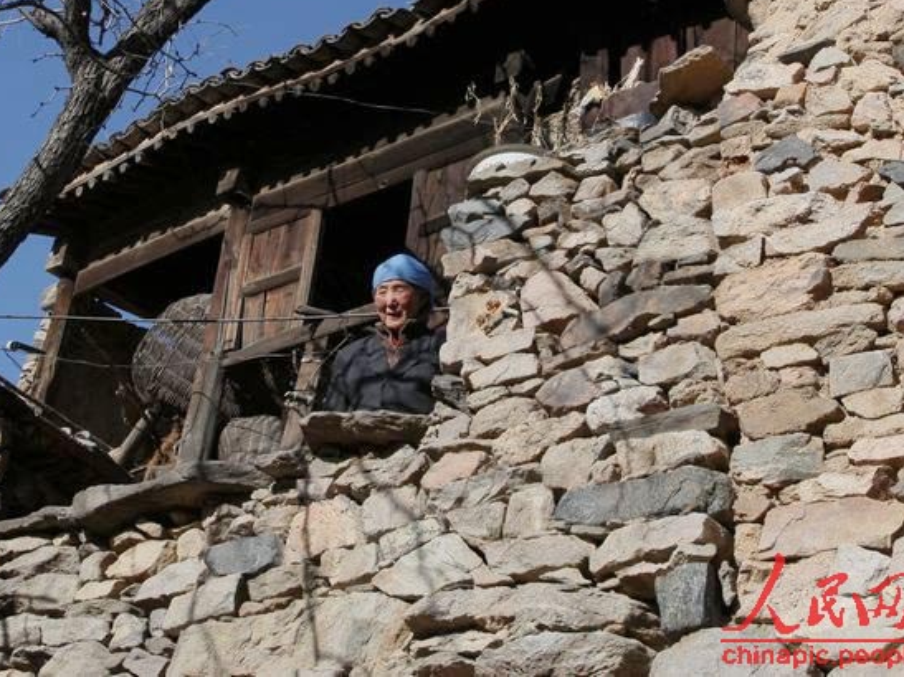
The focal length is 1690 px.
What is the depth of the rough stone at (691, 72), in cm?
539.8
